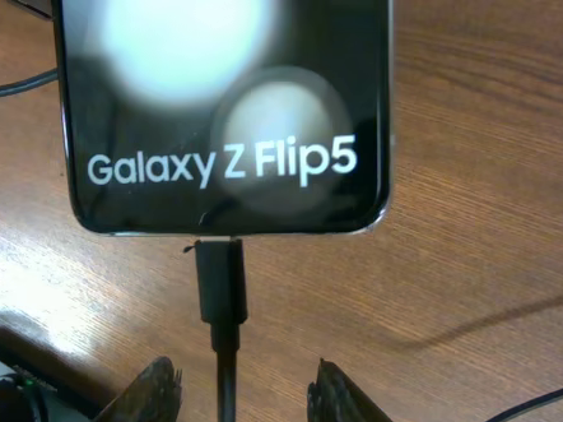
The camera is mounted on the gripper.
Q: What lateral offset separates the phone at x=227, y=93 from the gripper's fingertips?
A: Estimate: 0.4 cm left.
Q: what's the forward distance to the phone at x=227, y=93 from the fingertips along the approach axis
A: 1.1 cm ahead.
Q: Should the gripper go up or down in the onboard camera view so it's aimed squarely at the phone at x=227, y=93?
A: Shift up, then it points at the phone at x=227, y=93.
